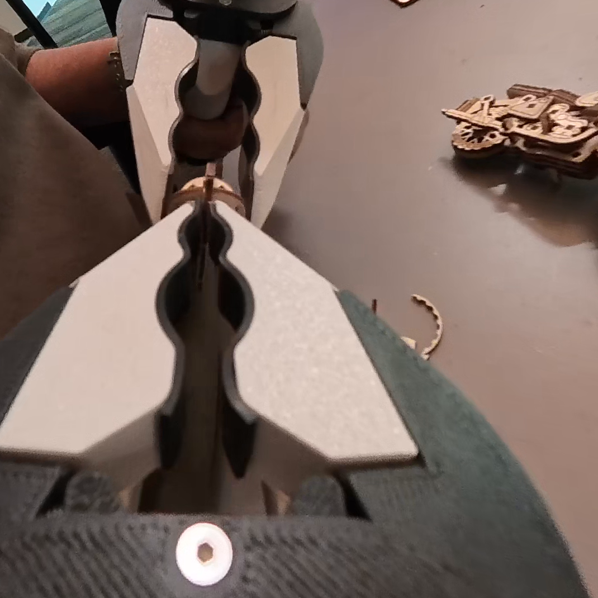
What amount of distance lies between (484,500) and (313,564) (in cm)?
2.6

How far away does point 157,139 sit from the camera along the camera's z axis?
0.166 metres

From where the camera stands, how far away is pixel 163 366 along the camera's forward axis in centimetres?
7.6

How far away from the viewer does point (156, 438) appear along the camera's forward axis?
7.0 centimetres

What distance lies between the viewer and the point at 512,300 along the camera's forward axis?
233mm

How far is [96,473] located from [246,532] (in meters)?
0.023

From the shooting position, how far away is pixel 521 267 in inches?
9.48

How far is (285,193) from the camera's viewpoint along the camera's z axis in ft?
1.034

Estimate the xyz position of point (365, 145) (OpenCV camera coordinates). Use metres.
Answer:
(0.043, -0.108, 0.316)

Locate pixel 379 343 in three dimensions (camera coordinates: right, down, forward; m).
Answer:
(0.014, 0.007, 0.088)

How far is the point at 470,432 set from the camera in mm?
77

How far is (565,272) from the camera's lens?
233 millimetres

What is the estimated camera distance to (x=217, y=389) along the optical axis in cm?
24.9

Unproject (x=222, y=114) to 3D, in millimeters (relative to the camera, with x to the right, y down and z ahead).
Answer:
(-44, -107, 246)
